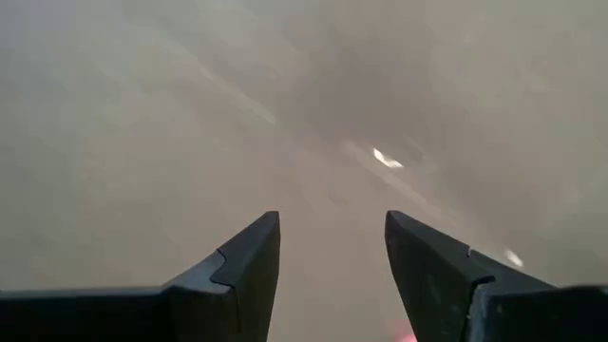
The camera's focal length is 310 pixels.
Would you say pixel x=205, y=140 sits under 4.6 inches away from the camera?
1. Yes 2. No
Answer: 2
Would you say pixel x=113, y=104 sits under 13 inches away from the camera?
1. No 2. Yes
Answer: 2
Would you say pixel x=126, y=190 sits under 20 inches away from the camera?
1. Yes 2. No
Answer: 1
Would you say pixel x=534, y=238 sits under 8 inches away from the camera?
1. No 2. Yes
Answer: 1
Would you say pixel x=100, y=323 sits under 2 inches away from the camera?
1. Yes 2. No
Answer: 1
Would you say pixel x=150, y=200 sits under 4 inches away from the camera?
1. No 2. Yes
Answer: 1
